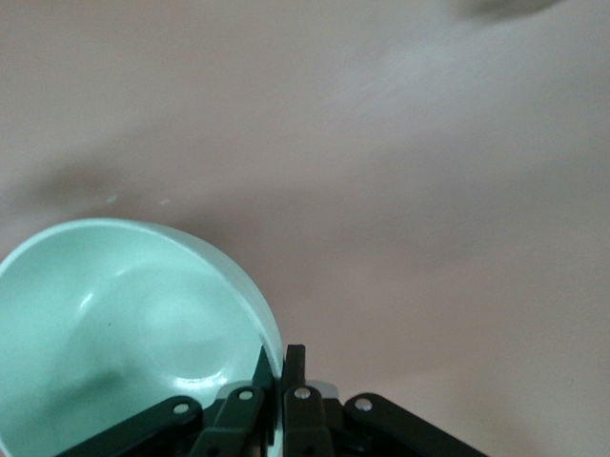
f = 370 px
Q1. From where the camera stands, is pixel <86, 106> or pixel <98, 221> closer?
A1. It's pixel <98, 221>.

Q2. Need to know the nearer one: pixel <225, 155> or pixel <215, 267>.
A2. Pixel <215, 267> is closest.

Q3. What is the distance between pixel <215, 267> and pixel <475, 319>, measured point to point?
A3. They're about 38.3cm apart.

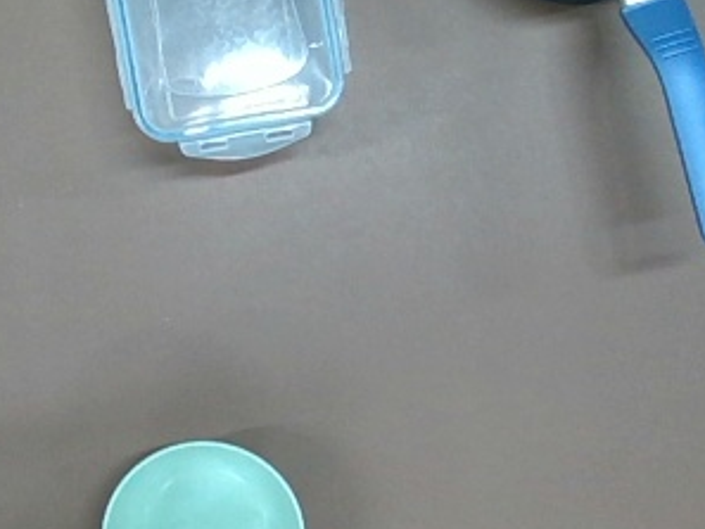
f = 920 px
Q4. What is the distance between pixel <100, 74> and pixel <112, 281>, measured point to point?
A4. They're about 13.9cm apart.

